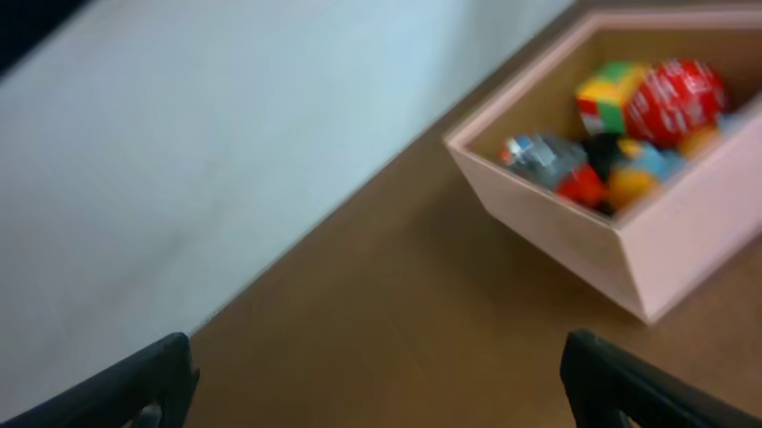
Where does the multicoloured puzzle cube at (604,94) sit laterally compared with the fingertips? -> right: 20.7 cm
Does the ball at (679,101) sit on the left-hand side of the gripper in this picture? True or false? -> false
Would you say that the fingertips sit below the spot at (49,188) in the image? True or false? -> true
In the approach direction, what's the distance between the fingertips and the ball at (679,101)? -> 23.1 cm
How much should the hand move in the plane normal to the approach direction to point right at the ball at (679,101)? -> right: 22.7 cm, up: 2.2 cm
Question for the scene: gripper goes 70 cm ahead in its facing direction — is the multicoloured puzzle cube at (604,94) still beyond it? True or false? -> false
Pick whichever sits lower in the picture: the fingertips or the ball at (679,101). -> the fingertips
